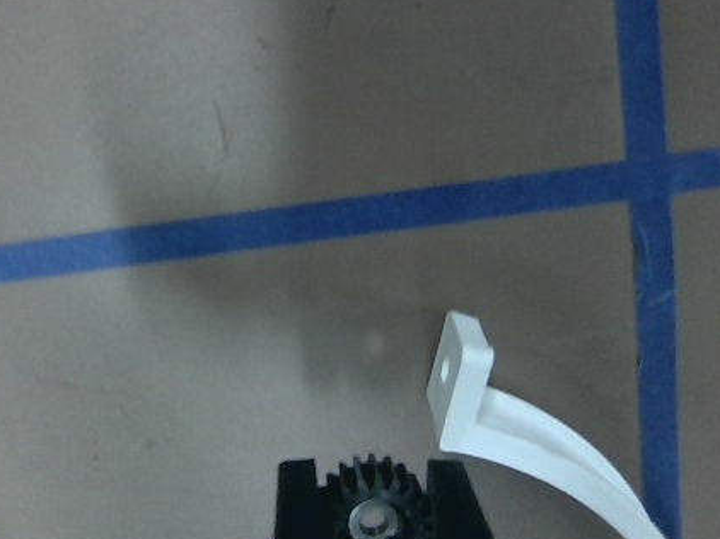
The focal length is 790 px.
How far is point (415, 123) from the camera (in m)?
0.188
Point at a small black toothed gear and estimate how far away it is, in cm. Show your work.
Location: (379, 509)
Endpoints: (332, 521), (429, 518)
Size in the image = sqrt((429 - 332)**2 + (521 - 518)**2) = 97 px
Actual size ~ 1.7 cm
Distance from the camera = focal length * actual size / size in the image = 790 * 1.7 / 97 = 13.8 cm
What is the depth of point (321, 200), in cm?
19.2
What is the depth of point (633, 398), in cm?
20.6
